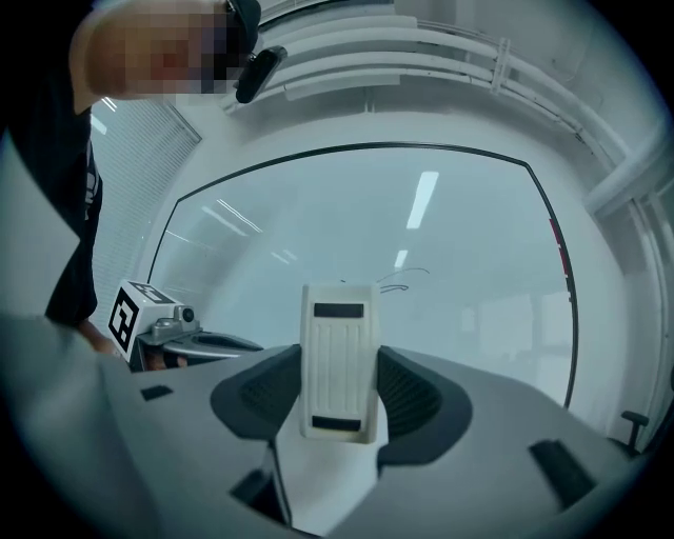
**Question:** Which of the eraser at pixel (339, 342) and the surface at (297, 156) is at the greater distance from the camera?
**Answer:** the surface at (297, 156)

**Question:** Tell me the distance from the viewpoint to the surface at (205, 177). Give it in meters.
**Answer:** 0.851 m

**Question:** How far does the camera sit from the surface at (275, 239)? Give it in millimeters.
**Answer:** 629 mm

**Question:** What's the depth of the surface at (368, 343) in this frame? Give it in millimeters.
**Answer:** 94 mm

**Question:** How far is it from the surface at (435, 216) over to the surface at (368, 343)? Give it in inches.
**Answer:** 24.2 in

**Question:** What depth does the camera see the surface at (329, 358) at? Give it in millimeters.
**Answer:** 92 mm

